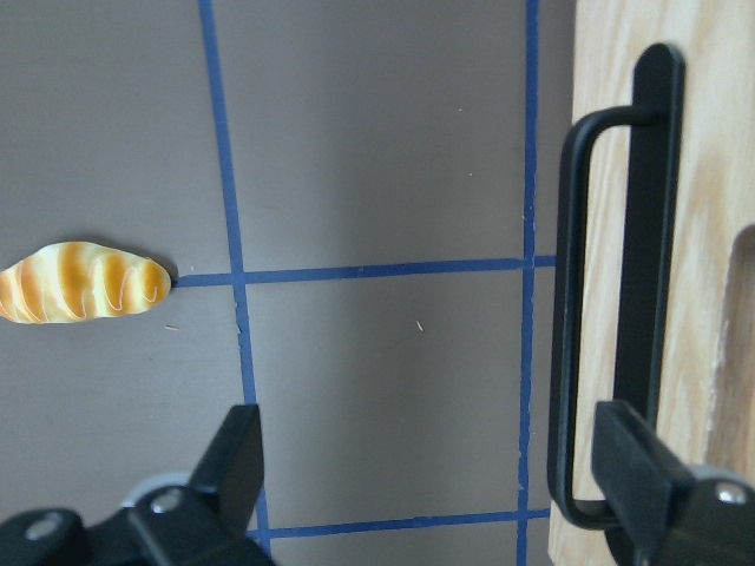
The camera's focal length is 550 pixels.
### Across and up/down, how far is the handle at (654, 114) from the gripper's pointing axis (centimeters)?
right: 9.3 / up: 9.0

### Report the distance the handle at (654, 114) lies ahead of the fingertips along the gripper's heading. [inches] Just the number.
3.3

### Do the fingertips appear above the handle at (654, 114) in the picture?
no

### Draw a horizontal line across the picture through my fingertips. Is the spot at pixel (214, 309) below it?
no

